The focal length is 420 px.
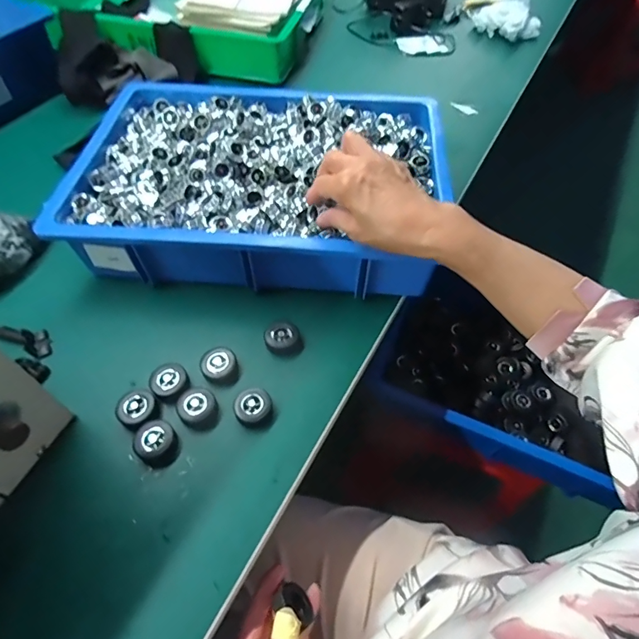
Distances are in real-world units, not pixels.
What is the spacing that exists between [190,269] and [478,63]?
0.739m

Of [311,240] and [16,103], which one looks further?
[16,103]

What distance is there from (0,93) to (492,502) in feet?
4.014

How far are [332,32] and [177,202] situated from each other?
2.195 feet

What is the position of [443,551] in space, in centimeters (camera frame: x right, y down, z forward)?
(13.4, 25.1, 45.9)

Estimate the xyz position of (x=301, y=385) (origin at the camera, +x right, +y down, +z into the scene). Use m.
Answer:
(-0.019, 0.069, 0.447)

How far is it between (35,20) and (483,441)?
96.9cm

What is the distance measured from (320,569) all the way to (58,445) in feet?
0.995

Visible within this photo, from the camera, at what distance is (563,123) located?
1.817 meters

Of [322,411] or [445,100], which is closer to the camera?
[322,411]

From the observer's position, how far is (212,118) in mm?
545

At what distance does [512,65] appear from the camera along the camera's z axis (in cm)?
82.3

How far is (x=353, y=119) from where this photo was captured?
0.509 metres

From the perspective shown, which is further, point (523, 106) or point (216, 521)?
point (523, 106)

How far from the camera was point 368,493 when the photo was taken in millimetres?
1033

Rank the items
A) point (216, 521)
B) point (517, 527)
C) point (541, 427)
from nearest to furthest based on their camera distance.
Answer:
point (216, 521) < point (541, 427) < point (517, 527)

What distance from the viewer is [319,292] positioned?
0.503 m

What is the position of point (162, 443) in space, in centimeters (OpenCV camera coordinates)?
(-14.7, 11.6, 39.7)

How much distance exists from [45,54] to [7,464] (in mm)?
709

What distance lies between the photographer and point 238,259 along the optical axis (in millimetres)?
455

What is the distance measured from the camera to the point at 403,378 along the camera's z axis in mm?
713

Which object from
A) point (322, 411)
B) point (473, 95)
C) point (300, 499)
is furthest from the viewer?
point (473, 95)

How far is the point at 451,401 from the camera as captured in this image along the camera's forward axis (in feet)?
2.238
